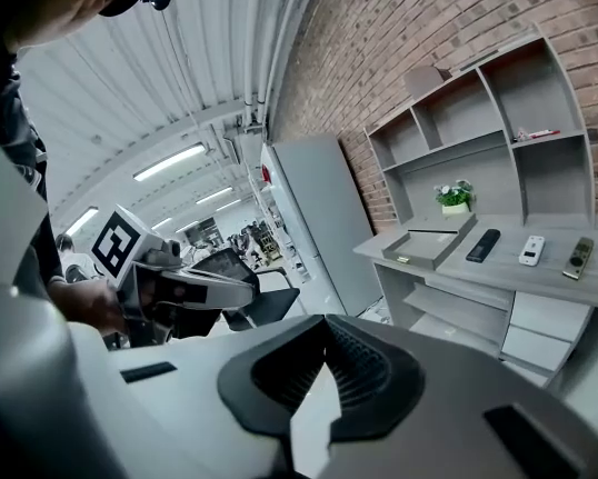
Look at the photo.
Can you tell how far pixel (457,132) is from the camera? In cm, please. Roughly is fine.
44 cm from the camera.

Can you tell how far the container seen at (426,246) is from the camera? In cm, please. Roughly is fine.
51 cm from the camera.

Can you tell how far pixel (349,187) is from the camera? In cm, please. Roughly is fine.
121 cm from the camera.

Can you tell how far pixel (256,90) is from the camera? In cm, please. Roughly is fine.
170 cm from the camera.

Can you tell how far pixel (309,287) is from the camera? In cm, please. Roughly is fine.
246 cm from the camera.

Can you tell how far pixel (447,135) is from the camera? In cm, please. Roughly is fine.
49 cm from the camera.

